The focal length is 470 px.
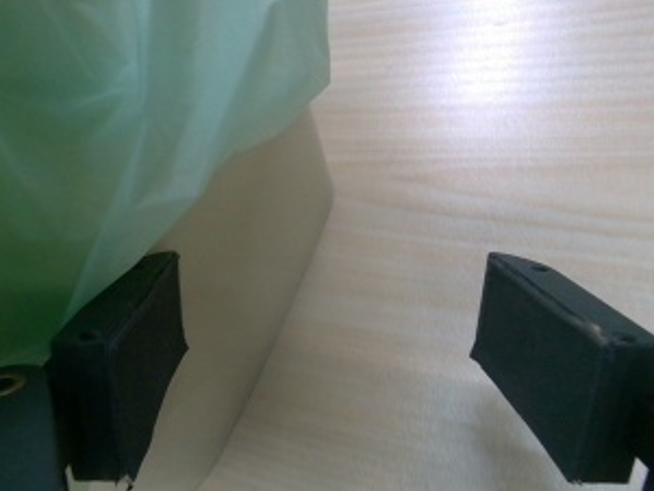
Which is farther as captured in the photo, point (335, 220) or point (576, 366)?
point (335, 220)

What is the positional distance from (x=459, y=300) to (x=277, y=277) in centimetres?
5.6

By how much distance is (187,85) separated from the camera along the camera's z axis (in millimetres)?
81

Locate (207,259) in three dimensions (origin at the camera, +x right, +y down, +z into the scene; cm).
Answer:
(-2.6, 0.3, 10.0)

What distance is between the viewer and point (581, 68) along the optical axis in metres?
0.188

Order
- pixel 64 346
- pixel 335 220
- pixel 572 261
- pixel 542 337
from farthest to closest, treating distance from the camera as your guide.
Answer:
pixel 335 220
pixel 572 261
pixel 542 337
pixel 64 346

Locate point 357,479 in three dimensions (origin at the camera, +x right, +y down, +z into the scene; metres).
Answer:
(0.008, 0.061, 0.122)

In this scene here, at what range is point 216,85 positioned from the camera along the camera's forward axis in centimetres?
8.3

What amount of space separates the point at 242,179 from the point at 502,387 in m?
0.070

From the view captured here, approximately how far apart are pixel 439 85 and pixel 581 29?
6.0 cm

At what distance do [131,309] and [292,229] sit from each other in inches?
3.24

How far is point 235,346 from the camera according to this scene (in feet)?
0.426

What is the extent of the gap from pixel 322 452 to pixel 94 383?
8.3 centimetres

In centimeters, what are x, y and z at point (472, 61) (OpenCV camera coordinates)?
(6.1, -7.8, 20.7)

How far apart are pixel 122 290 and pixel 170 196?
0.018 meters

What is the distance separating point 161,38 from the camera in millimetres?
76

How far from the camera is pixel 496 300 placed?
0.312ft

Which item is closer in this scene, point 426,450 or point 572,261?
point 426,450

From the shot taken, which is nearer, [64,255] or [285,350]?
[64,255]

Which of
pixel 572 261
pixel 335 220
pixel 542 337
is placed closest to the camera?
pixel 542 337

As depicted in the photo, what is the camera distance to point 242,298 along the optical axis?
12.0 centimetres

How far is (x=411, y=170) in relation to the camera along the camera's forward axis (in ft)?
0.591

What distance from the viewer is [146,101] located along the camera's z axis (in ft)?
0.246
